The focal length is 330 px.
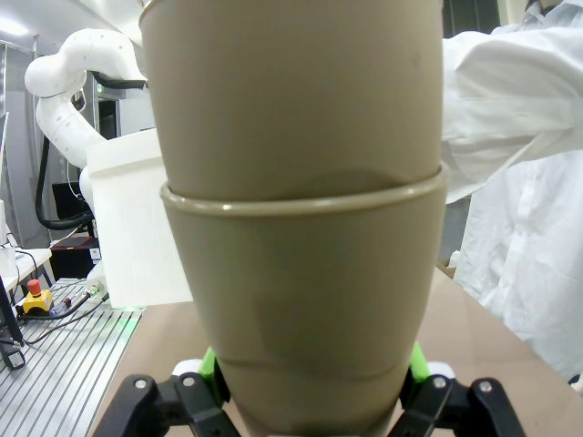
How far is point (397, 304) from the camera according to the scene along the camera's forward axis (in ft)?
0.227

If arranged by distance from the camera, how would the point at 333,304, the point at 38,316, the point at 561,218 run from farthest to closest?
the point at 38,316 → the point at 561,218 → the point at 333,304

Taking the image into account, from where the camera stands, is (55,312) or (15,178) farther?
(15,178)

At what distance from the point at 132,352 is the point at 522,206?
26.34 inches

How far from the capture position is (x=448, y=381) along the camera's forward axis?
89mm

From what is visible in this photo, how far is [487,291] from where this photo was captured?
0.545m

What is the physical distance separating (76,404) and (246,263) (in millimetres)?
645

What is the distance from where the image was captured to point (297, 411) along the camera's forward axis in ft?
0.268

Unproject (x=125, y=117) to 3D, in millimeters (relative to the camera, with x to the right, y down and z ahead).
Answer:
(-2863, -1946, 4911)

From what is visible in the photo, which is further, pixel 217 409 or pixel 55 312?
pixel 55 312

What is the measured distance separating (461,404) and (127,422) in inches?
3.80

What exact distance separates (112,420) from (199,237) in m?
0.056

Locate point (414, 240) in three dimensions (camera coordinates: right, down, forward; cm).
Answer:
(2.5, 0.2, 6.3)

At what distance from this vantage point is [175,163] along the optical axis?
6.1 centimetres

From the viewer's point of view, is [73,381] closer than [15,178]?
Yes

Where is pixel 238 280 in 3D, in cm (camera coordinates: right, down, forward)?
(-1.1, 1.0, 6.4)

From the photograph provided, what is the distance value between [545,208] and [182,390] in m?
0.547

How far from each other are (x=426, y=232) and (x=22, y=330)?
0.981m

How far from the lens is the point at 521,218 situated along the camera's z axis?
1.505 ft

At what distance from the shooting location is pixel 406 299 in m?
0.070

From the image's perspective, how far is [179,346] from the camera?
0.451 m

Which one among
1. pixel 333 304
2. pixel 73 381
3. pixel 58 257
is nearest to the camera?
pixel 333 304

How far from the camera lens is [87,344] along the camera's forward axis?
63.3 cm
